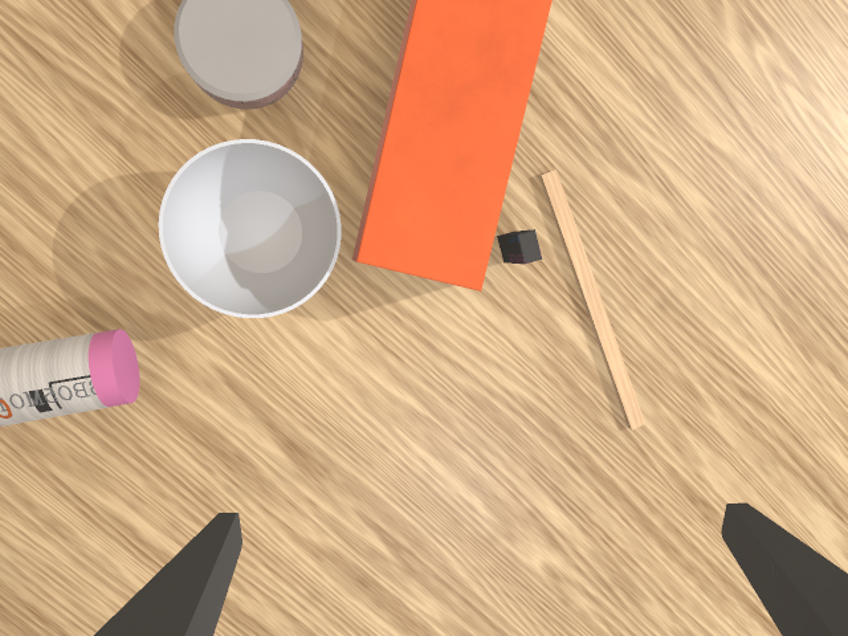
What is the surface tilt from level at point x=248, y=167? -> 60 degrees
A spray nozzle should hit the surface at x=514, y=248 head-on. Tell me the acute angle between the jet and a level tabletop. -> 1 degree
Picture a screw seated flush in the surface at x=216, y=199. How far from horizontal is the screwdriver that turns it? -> 37 degrees
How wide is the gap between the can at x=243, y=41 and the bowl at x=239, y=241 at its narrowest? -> 0.036 m
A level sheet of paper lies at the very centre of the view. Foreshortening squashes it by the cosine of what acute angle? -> 10 degrees
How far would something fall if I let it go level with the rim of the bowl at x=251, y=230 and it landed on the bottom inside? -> 0.058 m
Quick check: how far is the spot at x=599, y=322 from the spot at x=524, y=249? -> 0.112 m
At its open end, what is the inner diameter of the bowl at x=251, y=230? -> 0.112 m
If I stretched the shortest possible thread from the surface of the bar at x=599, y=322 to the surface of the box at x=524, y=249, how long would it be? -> 0.035 m
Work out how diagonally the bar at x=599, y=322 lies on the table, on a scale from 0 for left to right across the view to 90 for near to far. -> 68 degrees
